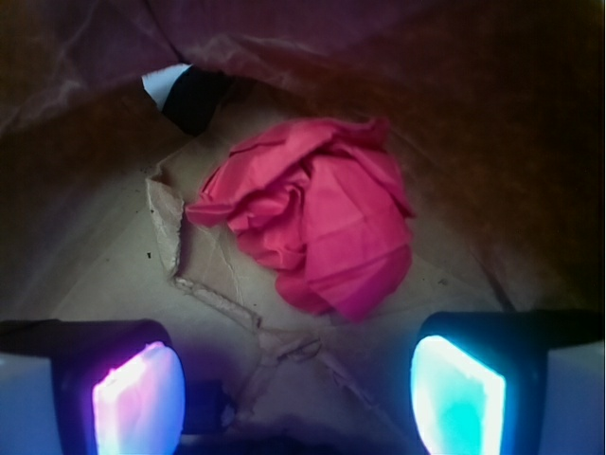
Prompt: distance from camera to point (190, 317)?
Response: approx. 95 mm

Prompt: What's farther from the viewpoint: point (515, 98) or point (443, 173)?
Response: point (443, 173)

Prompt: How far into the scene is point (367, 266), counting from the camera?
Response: approx. 68 mm

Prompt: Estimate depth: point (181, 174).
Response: approx. 104 mm

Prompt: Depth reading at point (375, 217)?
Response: approx. 66 mm

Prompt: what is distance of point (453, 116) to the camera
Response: approx. 83 mm

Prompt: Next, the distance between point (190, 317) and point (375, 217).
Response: approx. 63 mm

